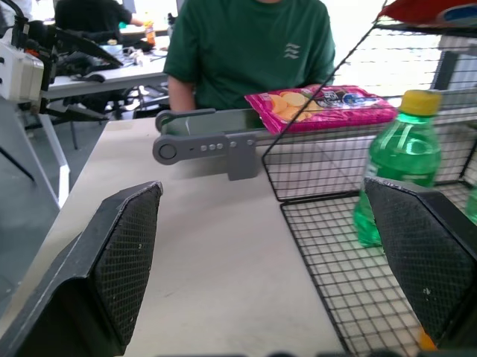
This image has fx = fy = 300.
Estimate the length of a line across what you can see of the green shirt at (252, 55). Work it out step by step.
True size ≈ 52.5 cm
Endpoints: (167, 55), (334, 55)
Size in pixels = 334 − 167 = 167 px
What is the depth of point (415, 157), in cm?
24.8
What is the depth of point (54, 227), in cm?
35.5
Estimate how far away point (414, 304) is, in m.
0.076
